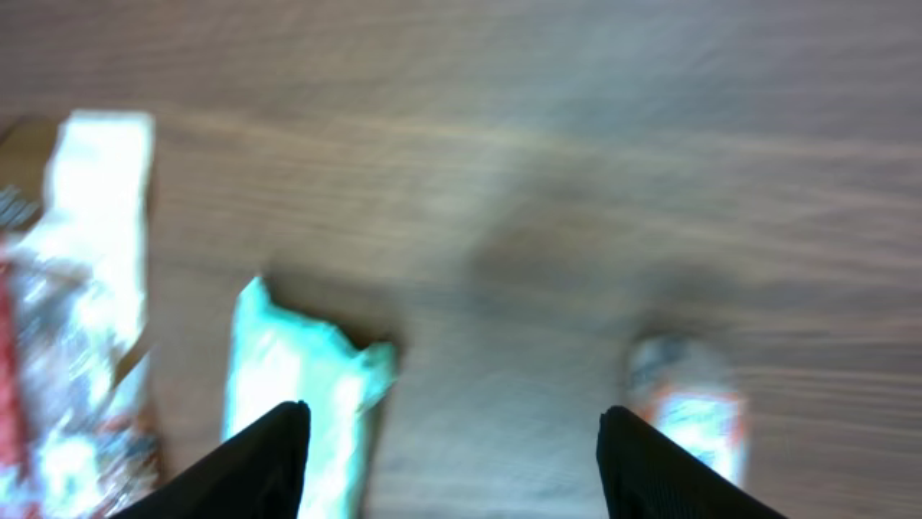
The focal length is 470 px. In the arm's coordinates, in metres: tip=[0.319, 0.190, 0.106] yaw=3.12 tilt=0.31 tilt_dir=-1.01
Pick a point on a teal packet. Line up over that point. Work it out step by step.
Teal packet: at (296, 359)
Where the gripper would land: (504, 293)
Error right in the picture ~ -0.085 m
Error up in the picture ~ -0.026 m
Picture right, in the arm's axes = (cos(yaw), sin(yaw)) = (cos(3.12), sin(3.12)) = (-1.000, 0.022)
Picture up, in the arm's axes = (-sin(yaw), cos(yaw)) = (-0.022, -1.000)
Move = error right * picture right + error up * picture up = -0.085 * (-1.000, 0.022) + (-0.026) * (-0.022, -1.000) = (0.086, 0.024) m
Goal = tip + move = (0.319, 0.190) + (0.086, 0.024) = (0.405, 0.214) m
Distance to move = sqrt(0.086**2 + 0.024**2) = 0.089 m
Already lined up (within 0.02 m)? 0.089 >= 0.02, so no
